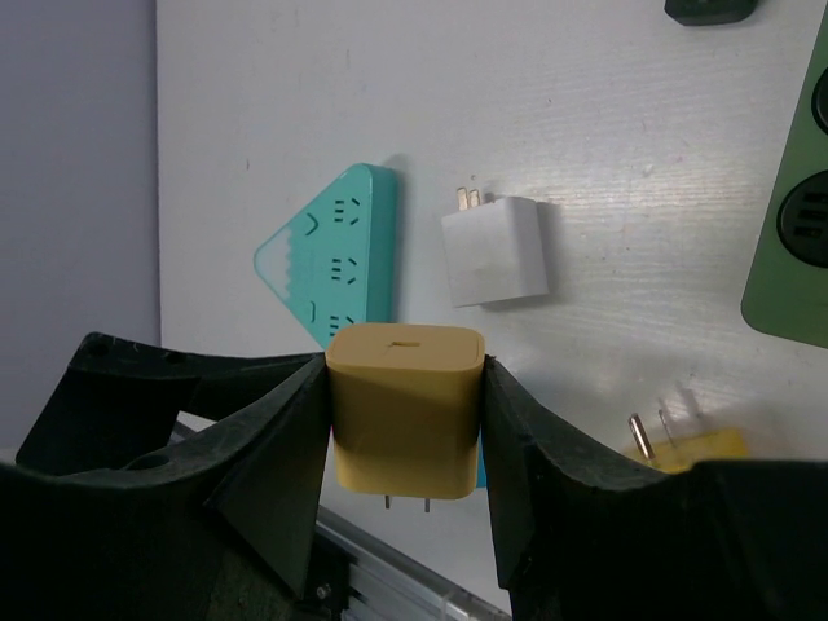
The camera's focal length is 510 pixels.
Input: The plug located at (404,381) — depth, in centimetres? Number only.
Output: 12.9
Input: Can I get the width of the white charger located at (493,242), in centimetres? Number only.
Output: 5.5
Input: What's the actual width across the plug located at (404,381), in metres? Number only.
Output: 0.039
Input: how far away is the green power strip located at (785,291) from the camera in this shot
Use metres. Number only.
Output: 0.196
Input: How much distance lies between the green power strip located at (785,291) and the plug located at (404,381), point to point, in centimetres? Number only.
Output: 16.3
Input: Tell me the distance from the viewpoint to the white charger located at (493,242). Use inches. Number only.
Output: 11.1
